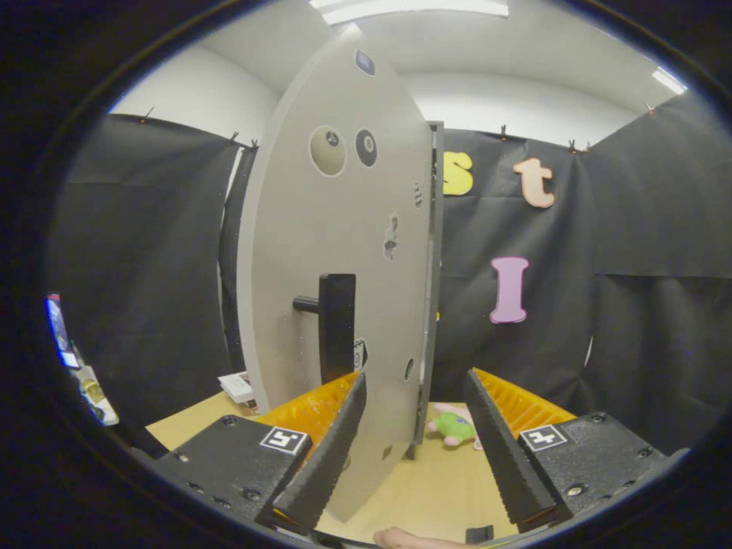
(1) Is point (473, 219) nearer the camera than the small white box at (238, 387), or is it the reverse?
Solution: It looks like the small white box at (238, 387) is nearer.
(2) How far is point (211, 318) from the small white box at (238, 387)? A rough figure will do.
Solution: Estimated: 20 inches.
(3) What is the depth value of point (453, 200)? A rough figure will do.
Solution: I'd estimate 38 inches.
